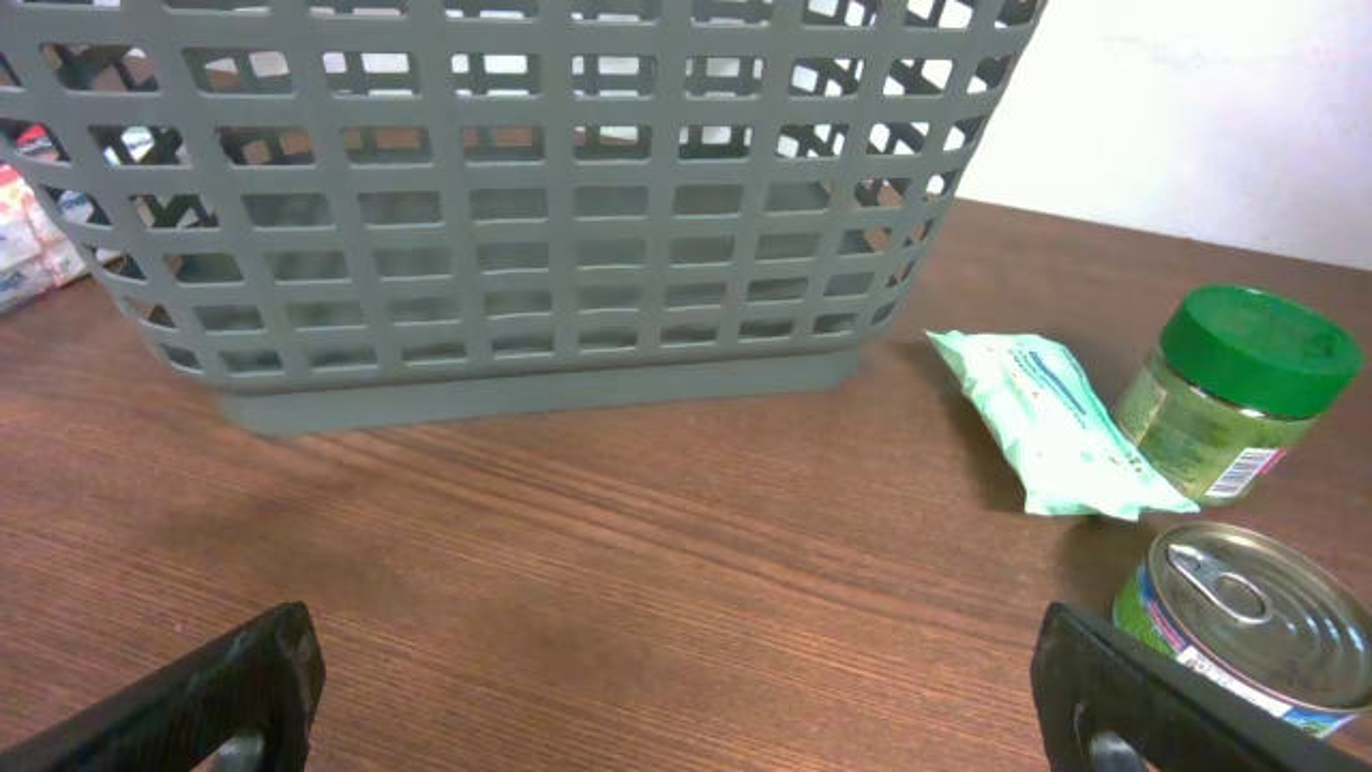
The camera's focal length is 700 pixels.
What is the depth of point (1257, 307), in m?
0.306
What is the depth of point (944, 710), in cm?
24.3
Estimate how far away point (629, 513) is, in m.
0.301
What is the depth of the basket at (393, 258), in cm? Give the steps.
Physical size ≈ 33.1 cm
Opposite edges: (50, 216), (942, 216)
Apparent size = 942 - 50 = 892 px
Distance from the camera = focal length * physical size / apparent size = 700 * 33.1 / 892 = 26.0 cm
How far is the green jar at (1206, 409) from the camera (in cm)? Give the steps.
Physical size ≈ 9.2 cm
Opposite edges: (1155, 469), (1297, 305)
Apparent size = sqrt((1297 - 1155)^2 + (469 - 305)^2) = 217 px
Distance from the camera = focal length * physical size / apparent size = 700 * 9.2 / 217 = 29.7 cm
